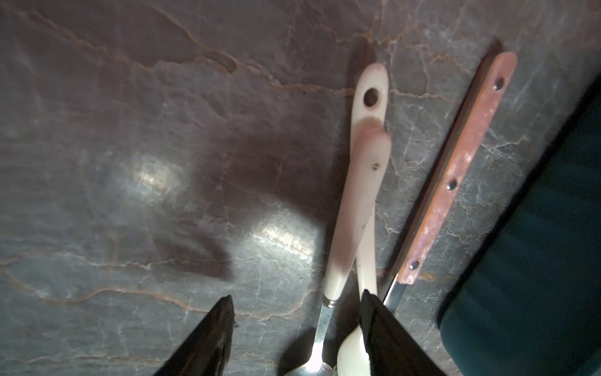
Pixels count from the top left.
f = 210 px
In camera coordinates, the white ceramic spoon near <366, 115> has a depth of 8.6 cm.
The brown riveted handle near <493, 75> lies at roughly 9.3 cm from the camera.
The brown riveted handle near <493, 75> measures 1.4 cm across.
